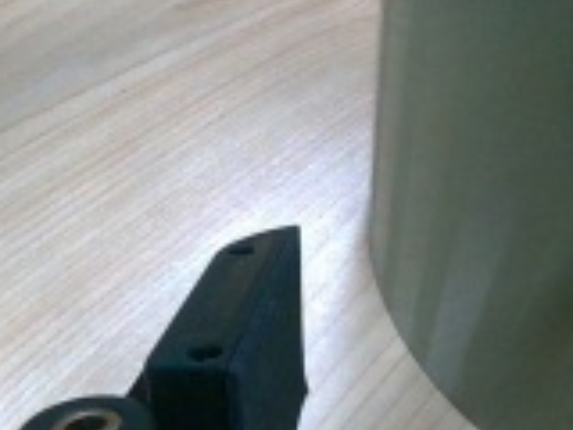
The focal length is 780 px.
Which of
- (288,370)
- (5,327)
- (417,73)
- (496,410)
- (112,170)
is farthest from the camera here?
(112,170)

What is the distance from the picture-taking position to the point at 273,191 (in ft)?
0.74

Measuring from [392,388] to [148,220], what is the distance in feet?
0.26

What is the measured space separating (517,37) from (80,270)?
0.13 m

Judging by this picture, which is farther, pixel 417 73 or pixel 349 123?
pixel 349 123

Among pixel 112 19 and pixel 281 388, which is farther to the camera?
pixel 112 19

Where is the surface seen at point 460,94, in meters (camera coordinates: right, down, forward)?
(0.029, -0.020, 0.128)

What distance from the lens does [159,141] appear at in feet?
0.77

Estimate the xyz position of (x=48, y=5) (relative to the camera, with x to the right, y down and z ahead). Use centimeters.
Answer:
(-7.5, -6.7, 27.0)

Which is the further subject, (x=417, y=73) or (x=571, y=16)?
(x=417, y=73)

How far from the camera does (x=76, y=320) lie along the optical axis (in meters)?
0.20

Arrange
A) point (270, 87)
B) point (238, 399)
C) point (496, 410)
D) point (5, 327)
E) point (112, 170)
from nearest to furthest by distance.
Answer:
point (238, 399) → point (496, 410) → point (5, 327) → point (112, 170) → point (270, 87)

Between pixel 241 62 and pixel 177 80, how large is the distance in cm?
2.2

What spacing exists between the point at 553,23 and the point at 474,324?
0.07 metres

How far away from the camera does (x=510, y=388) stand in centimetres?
16.0

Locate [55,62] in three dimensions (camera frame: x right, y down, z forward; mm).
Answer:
(-69, -46, 253)

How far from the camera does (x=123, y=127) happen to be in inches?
9.34

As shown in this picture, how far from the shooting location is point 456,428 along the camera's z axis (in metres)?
0.18

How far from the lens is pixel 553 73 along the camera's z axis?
0.355ft

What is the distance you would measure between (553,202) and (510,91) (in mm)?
20

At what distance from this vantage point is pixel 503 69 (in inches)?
4.57

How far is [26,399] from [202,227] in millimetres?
62

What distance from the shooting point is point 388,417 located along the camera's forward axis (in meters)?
0.18
